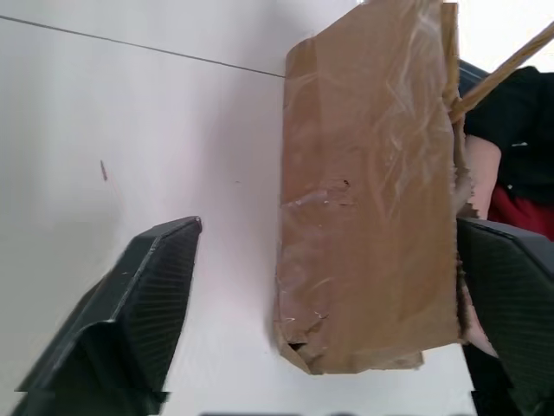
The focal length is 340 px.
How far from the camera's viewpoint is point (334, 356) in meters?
0.149

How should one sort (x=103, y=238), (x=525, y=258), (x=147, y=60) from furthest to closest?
1. (x=147, y=60)
2. (x=103, y=238)
3. (x=525, y=258)

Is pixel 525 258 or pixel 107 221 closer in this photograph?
pixel 525 258

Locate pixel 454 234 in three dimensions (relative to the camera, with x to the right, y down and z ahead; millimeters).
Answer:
(52, 8, 98)

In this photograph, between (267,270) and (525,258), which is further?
(267,270)

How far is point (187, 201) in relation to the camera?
7.45 inches

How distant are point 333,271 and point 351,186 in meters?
0.041

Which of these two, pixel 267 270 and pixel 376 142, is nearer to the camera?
pixel 376 142

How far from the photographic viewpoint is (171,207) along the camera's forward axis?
18.3cm

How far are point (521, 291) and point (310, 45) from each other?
200 mm

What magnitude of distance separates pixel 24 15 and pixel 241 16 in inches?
5.80

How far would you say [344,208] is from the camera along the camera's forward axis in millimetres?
161

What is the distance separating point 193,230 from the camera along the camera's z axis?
0.095 meters

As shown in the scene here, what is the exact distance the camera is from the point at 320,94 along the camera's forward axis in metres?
0.201

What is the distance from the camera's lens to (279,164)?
9.10 inches

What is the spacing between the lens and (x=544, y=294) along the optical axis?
0.210 ft

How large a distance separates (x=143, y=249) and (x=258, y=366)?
126mm

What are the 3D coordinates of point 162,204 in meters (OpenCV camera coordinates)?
(-0.059, -0.002, 0.181)

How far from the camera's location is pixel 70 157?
16.8 cm

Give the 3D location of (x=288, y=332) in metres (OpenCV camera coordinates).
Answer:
(0.008, 0.061, 0.167)

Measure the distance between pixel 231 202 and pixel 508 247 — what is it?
15.0 cm

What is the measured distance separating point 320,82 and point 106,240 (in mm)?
148

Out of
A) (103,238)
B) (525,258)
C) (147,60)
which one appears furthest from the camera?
(147,60)
